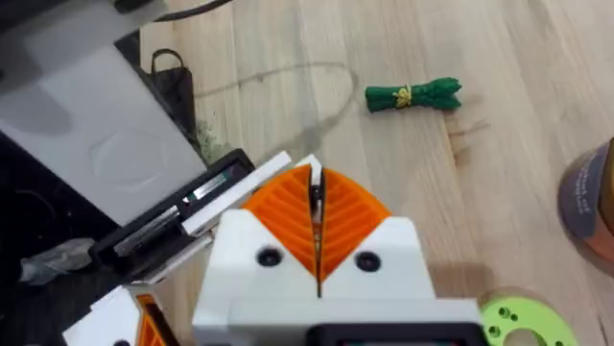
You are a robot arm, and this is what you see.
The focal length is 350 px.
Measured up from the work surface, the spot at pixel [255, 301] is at 30.0 centimeters.
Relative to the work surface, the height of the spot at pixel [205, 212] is 19.6 centimeters.
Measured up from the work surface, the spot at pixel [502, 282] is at 0.0 centimeters.
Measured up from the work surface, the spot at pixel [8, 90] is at 27.7 centimeters.
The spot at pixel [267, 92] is 0.0 centimeters above the work surface.
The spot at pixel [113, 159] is 23.4 centimeters above the work surface.
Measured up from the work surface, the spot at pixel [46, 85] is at 27.1 centimeters.
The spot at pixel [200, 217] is 19.6 centimeters above the work surface.
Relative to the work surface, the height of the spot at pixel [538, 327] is 1.9 centimeters.
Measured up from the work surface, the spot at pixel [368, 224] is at 27.2 centimeters.
